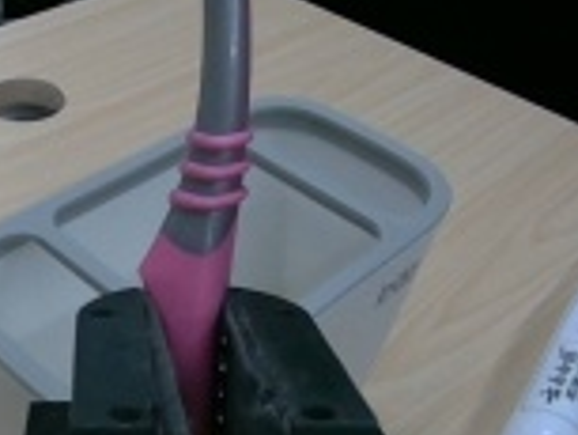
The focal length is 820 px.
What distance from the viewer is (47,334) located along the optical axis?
213 mm

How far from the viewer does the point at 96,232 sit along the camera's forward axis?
23.9 cm

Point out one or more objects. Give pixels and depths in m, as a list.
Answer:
- brush (209, 187): 0.101 m

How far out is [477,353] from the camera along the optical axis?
379 mm

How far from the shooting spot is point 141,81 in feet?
1.69

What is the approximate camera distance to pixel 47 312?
0.21m

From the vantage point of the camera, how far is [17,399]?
0.18m

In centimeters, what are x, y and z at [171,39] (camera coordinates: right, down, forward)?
(-8.1, -12.0, 56.6)

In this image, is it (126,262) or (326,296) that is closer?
(326,296)

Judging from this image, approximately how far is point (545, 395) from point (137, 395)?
0.28 metres

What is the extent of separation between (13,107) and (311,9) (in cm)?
24.2

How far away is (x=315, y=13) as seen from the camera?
2.045ft

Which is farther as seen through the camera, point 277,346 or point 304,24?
point 304,24

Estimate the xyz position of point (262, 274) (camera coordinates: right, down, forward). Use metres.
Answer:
(-0.011, 0.021, 0.312)

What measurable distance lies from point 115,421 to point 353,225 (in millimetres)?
181

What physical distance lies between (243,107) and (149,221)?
6.29 inches

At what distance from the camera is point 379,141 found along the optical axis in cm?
27.7

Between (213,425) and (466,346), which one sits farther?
(466,346)
